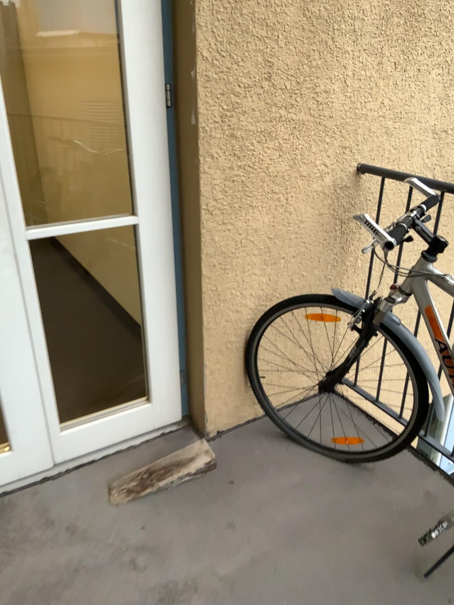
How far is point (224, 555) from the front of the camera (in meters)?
1.57

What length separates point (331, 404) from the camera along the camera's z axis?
2.22 metres

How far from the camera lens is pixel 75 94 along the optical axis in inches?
117

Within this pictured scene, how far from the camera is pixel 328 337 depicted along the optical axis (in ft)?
7.40

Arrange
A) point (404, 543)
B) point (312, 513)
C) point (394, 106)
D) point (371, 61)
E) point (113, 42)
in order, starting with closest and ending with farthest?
point (404, 543)
point (312, 513)
point (371, 61)
point (394, 106)
point (113, 42)

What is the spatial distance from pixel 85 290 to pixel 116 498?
1.94m

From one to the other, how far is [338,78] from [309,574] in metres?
1.63

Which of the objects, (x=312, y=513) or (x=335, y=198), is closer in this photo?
(x=312, y=513)

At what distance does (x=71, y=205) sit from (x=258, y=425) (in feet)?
6.65

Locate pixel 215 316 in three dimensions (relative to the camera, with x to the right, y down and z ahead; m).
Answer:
(-0.04, 0.08, 1.91)

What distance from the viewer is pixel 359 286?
2178mm

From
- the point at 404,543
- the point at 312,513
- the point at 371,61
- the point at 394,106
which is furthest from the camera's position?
the point at 394,106

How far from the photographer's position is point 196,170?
5.39 feet

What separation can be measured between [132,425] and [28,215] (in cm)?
193

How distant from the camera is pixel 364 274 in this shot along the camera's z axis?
2.18 meters

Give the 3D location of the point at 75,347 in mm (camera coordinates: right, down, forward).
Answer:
(-817, 280, 2754)

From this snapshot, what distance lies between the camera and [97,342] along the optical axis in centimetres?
281

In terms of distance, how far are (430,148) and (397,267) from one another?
0.97 m

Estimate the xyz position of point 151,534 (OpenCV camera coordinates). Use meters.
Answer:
(-0.24, 0.77, 1.64)

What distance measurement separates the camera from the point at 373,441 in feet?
6.74

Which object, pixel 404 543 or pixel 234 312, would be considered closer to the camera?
pixel 404 543

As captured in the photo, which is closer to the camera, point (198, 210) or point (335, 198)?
point (198, 210)

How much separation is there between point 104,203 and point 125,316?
0.74 metres
